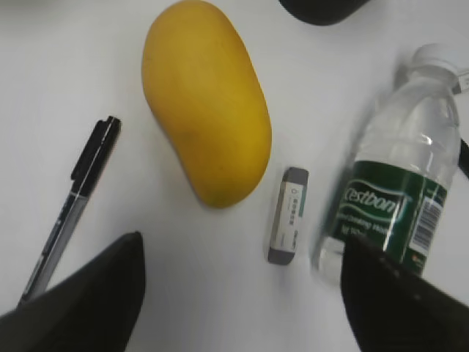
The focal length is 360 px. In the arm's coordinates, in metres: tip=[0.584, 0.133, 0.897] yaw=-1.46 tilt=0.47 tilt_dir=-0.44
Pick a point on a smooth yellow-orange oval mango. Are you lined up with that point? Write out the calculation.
Smooth yellow-orange oval mango: at (202, 89)
Spot straight below the gripper: (192, 216)
Error right in the image: about -0.002 m
Error up in the image: about 0.071 m
Image right, in the arm's axes = (cos(yaw), sin(yaw)) = (cos(-1.46), sin(-1.46)) = (0.111, -0.994)
Image up, in the arm's axes = (-sin(yaw), cos(yaw)) = (0.994, 0.111)
Move = error right * image right + error up * image up = -0.002 * (0.111, -0.994) + 0.071 * (0.994, 0.111) = (0.070, 0.010) m
Goal = tip + move = (0.584, 0.133) + (0.070, 0.010) = (0.654, 0.143) m
Length of the move = sqrt(0.070^2 + 0.010^2) = 0.071 m
Lined up (within 0.02 m)? 0.071 >= 0.02, so no
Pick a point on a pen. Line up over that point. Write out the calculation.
Pen: at (98, 148)
Spot straight below the gripper: (192, 216)
Error right in the image: about -0.057 m
Error up in the image: about 0.042 m
Image right, in the arm's axes = (cos(yaw), sin(yaw)) = (cos(-1.46), sin(-1.46)) = (0.111, -0.994)
Image up, in the arm's axes = (-sin(yaw), cos(yaw)) = (0.994, 0.111)
Move = error right * image right + error up * image up = -0.057 * (0.111, -0.994) + 0.042 * (0.994, 0.111) = (0.035, 0.061) m
Goal = tip + move = (0.584, 0.133) + (0.035, 0.061) = (0.619, 0.194) m
Length of the move = sqrt(0.035^2 + 0.061^2) = 0.070 m
Lined up already (within 0.02 m)? 0.070 >= 0.02, so no
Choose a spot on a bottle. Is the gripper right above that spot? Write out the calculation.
Bottle: at (404, 166)
Spot straight below the gripper: (192, 216)
Error right in the image: about 0.118 m
Error up in the image: about 0.033 m
Image right, in the arm's axes = (cos(yaw), sin(yaw)) = (cos(-1.46), sin(-1.46)) = (0.111, -0.994)
Image up, in the arm's axes = (-sin(yaw), cos(yaw)) = (0.994, 0.111)
Move = error right * image right + error up * image up = 0.118 * (0.111, -0.994) + 0.033 * (0.994, 0.111) = (0.046, -0.114) m
Goal = tip + move = (0.584, 0.133) + (0.046, -0.114) = (0.630, 0.019) m
Length of the move = sqrt(0.046^2 + (-0.114)^2) = 0.123 m
Lined up (within 0.02 m)? 0.123 >= 0.02, so no
